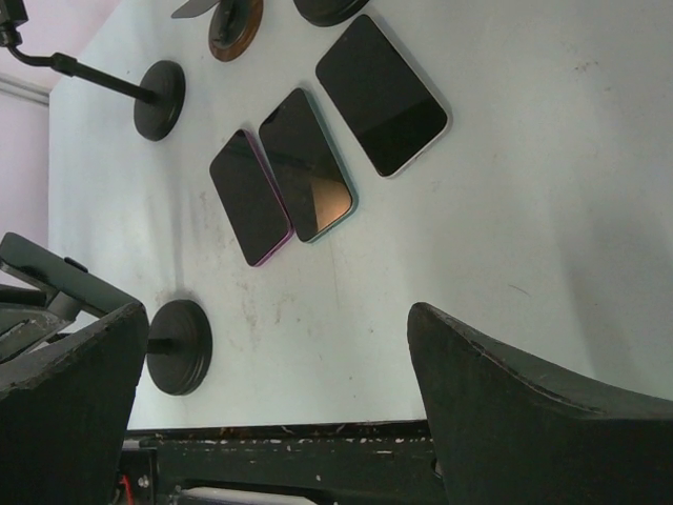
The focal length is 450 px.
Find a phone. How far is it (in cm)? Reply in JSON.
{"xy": [395, 116], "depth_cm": 36.9}
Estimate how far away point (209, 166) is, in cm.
53.3
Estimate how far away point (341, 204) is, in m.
0.399
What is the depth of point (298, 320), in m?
0.431
